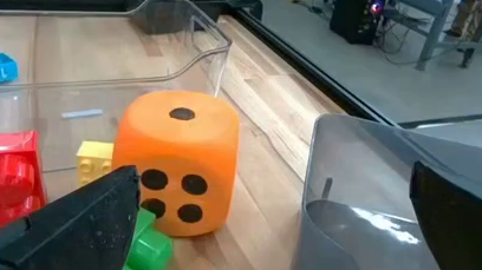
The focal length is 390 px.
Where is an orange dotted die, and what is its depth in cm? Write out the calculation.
Pixel: (176, 140)
Edge pixels: (114, 158), (235, 168)
Size in the image = √((235 − 114)² + (168 − 158)²) = 121 px
Physical size ≈ 7.7 cm
Depth = focal length × physical size ÷ size in the image = 390 × 7.7 ÷ 121 = 24.8 cm
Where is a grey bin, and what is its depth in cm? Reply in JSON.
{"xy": [358, 218], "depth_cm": 31.9}
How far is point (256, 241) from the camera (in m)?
0.29
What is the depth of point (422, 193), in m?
0.10
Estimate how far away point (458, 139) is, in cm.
224.3
